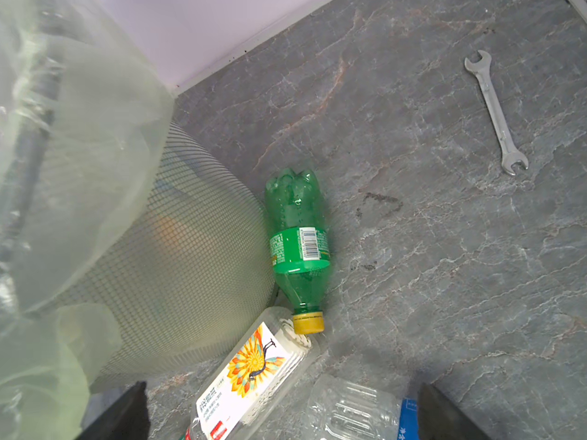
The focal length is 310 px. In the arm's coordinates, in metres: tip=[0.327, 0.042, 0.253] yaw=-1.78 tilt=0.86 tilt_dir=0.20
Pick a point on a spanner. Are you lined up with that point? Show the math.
Spanner: pixel (512, 156)
Spot straight below the gripper: (382, 353)
Gap right in the image ≈ 0.136 m
Gap up in the image ≈ 0.168 m
Image right, in the arm's axes = (cos(yaw), sin(yaw)) = (cos(-1.78), sin(-1.78)) = (-0.208, -0.978)
Image up, in the arm's axes = (-sin(yaw), cos(yaw)) = (0.978, -0.208)
Move = gap right * image right + gap up * image up = 0.136 * (-0.208, -0.978) + 0.168 * (0.978, -0.208) = (0.136, -0.168) m
Target = tip + move = (0.327, 0.042) + (0.136, -0.168) = (0.463, -0.126) m
Length of the move = sqrt(0.136^2 + (-0.168)^2) = 0.216 m
Lined up (within 0.02 m)? 0.216 >= 0.02, so no
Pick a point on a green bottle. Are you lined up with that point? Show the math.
Green bottle: pixel (293, 200)
Spot straight below the gripper: (382, 353)
Gap right in the image ≈ -0.070 m
Gap up in the image ≈ 0.144 m
Image right, in the arm's axes = (cos(yaw), sin(yaw)) = (cos(-1.78), sin(-1.78)) = (-0.208, -0.978)
Image up, in the arm's axes = (-sin(yaw), cos(yaw)) = (0.978, -0.208)
Move = gap right * image right + gap up * image up = -0.070 * (-0.208, -0.978) + 0.144 * (0.978, -0.208) = (0.155, 0.039) m
Target = tip + move = (0.327, 0.042) + (0.155, 0.039) = (0.482, 0.081) m
Length of the move = sqrt(0.155^2 + 0.039^2) = 0.160 m
Lined up (within 0.02 m)? 0.160 >= 0.02, so no
